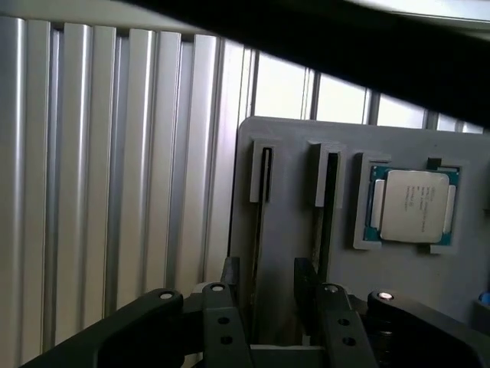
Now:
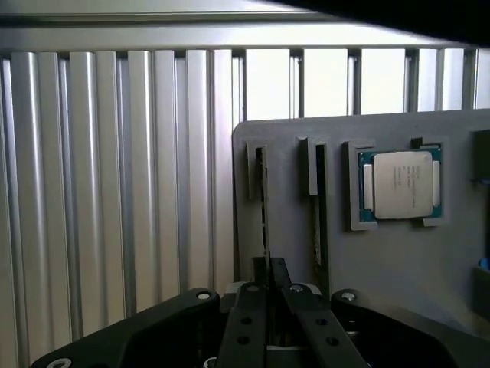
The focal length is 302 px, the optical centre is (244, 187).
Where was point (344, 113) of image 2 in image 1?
[359, 121]
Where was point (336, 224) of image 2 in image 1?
[338, 240]
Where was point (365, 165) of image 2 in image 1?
[377, 181]
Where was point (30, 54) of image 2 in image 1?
[19, 20]
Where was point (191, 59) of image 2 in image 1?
[199, 45]
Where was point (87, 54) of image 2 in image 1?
[84, 27]
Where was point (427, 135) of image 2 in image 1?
[447, 156]
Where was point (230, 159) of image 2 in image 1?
[232, 156]
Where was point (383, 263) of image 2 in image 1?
[383, 285]
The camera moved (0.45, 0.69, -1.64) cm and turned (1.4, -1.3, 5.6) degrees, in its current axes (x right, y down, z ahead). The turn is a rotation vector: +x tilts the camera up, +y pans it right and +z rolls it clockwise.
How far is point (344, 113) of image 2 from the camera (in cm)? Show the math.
Match in image 1: (359, 121)
Lens distortion: small
Without the rotation = (359, 121) rotated by (-1.4, 1.3, -5.6) degrees = (360, 117)
Disparity in x = 360 - 344 = 16 px
Pixels from centre = 360 - 244 = 116 px
Depth = (focal length * move right - pixels from centre * move ahead) / disparity = (302 * 0.45 - 116 * (-1.64)) / 16 = (135.9 - (-190.24)) / 16 = 326.14 / 16 = 20.4 cm
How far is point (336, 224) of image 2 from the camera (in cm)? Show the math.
Match in image 1: (338, 240)
Lens distortion: small
Without the rotation = (338, 240) rotated by (-1.4, 1.3, -5.6) degrees = (351, 238)
Disparity in x = 351 - 336 = 15 px
Pixels from centre = 351 - 244 = 107 px
Depth = (focal length * move right - pixels from centre * move ahead) / disparity = (302 * 0.45 - 107 * (-1.64)) / 15 = (135.9 - (-175.48)) / 15 = 311.38 / 15 = 20.8 cm
